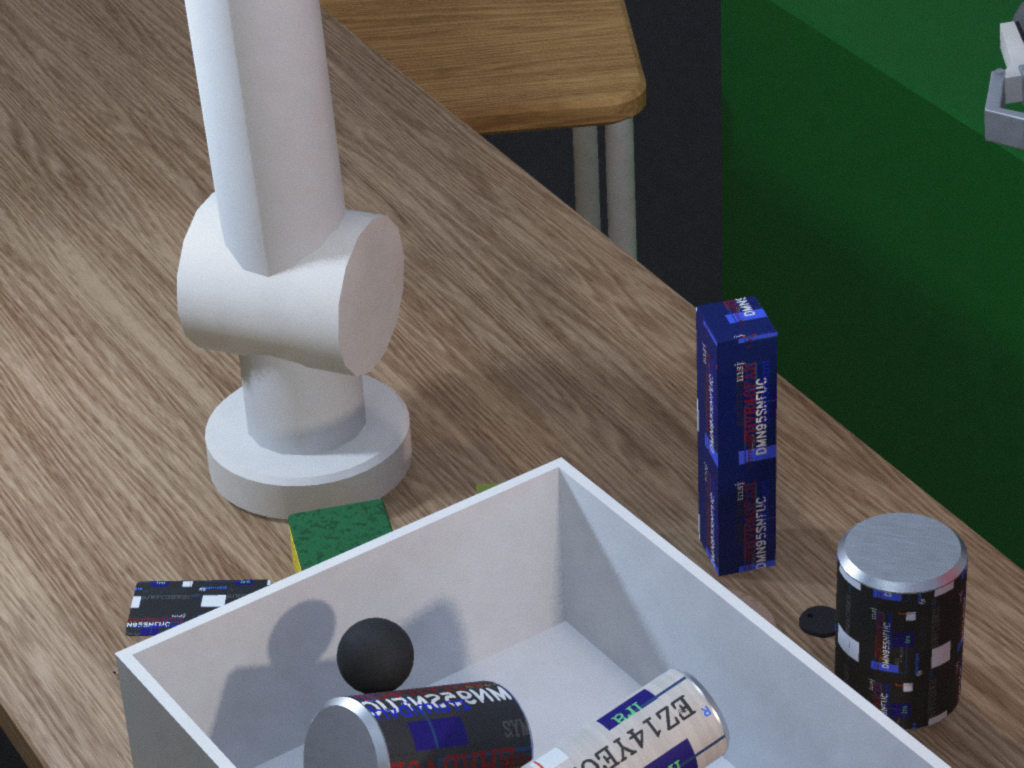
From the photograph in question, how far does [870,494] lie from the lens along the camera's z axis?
183.0 centimetres

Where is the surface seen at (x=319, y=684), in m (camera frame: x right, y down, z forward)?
(-0.112, 0.175, 1.633)

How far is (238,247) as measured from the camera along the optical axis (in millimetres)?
1756

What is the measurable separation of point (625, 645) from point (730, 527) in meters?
0.119

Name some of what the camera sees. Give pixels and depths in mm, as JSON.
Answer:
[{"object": "box", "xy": [737, 434], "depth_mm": 1708}, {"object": "ball", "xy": [375, 656], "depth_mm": 1531}]

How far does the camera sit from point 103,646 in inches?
68.39

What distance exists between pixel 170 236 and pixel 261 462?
36.8 centimetres

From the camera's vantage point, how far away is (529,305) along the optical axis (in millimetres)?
2041

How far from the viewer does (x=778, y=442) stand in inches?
74.17

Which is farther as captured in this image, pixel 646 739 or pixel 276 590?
pixel 276 590

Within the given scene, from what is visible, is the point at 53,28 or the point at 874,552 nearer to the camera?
the point at 874,552

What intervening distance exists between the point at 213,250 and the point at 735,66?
3.918 ft

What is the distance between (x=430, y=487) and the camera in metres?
1.860

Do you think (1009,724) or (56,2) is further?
(56,2)

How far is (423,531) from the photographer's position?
1.626m

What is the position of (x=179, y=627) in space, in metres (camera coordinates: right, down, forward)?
(-0.184, 0.135, 1.557)

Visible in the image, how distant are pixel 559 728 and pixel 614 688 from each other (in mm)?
48

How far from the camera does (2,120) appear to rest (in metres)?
2.316
